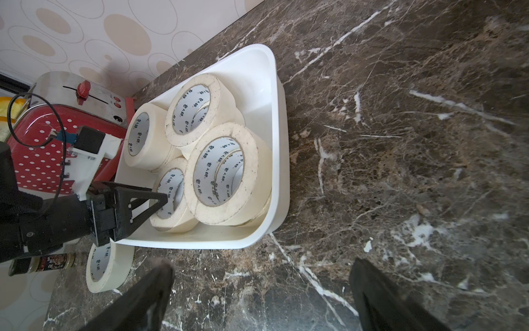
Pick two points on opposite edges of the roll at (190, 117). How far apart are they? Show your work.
Real span ≈ 12.3 cm
Edge pixels: (165, 133), (231, 93)
Span in pixels = √((231 - 165)² + (133 - 93)²) = 77 px
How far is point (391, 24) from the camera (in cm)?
24.1
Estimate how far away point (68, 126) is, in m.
0.39
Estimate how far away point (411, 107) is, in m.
0.20
